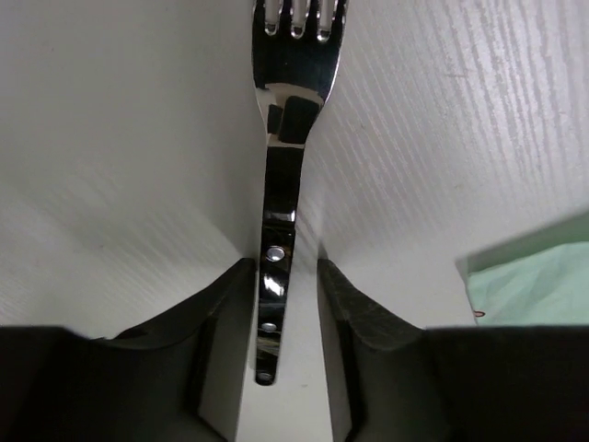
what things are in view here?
a metal fork, a pale green cloth, a white surface and black gripper fingers
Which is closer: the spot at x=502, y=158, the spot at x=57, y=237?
The spot at x=502, y=158.
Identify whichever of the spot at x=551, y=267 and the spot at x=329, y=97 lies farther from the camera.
The spot at x=551, y=267.
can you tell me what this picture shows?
a shiny metal fork lies on a white surface between two dark gripper fingers, with the corner of a pale green cloth off to the right.
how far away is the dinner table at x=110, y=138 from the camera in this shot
117mm.
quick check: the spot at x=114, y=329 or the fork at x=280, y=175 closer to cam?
The fork at x=280, y=175.
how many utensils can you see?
just one
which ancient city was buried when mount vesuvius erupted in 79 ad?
pompeii was buried by the eruption, along with nearby towns like herculaneum.
